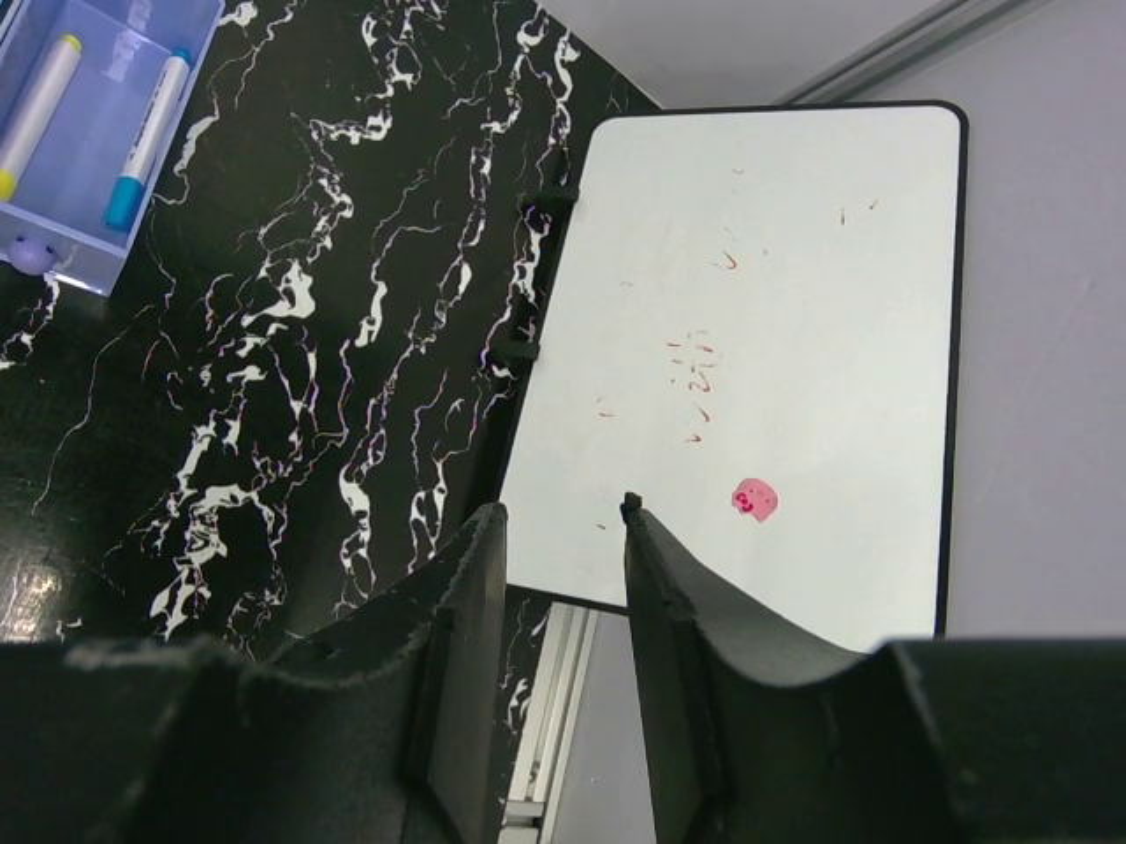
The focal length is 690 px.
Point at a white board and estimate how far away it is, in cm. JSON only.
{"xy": [757, 317], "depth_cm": 49.7}
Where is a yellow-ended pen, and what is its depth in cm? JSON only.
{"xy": [39, 106], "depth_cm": 37.5}
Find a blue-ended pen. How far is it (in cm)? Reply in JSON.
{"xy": [143, 132], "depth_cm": 40.4}
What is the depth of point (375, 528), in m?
0.472
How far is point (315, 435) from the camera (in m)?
0.456
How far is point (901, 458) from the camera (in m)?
0.434
